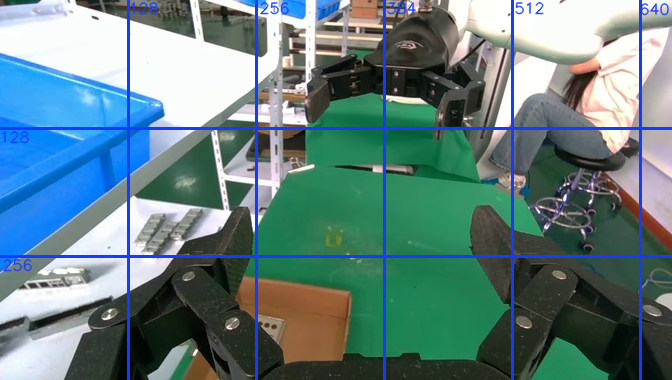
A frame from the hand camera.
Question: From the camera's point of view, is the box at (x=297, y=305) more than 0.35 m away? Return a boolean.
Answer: true

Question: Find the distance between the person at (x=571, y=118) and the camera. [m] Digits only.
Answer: 1.607

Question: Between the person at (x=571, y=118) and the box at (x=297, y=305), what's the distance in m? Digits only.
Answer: 1.662

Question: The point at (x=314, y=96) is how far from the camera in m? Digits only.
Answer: 0.279

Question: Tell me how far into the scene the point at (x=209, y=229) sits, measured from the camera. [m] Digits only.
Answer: 0.877

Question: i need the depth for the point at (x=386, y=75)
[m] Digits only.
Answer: 0.319

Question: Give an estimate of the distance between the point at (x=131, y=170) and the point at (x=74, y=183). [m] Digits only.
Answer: 0.070

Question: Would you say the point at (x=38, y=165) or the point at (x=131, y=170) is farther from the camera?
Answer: point at (x=131, y=170)

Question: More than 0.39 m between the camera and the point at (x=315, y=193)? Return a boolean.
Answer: true

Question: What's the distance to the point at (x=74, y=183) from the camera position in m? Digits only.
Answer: 0.275

